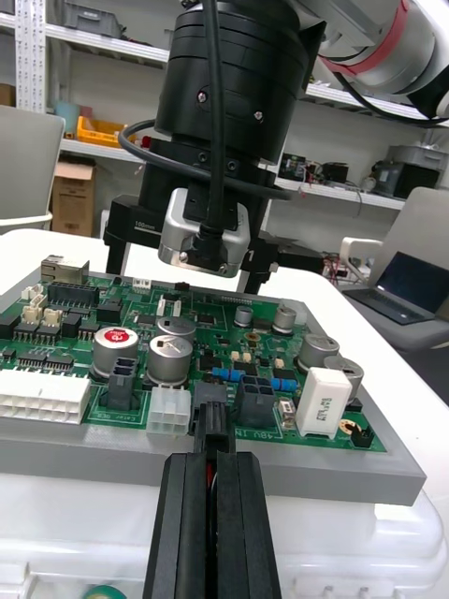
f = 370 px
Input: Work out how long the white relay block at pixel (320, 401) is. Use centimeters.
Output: about 2.5 centimeters
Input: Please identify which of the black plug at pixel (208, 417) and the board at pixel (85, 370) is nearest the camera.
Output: the black plug
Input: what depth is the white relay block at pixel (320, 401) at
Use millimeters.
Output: about 127 millimeters
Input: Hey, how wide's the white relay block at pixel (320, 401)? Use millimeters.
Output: about 16 millimeters
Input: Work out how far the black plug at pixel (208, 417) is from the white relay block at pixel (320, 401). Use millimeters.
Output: about 39 millimeters
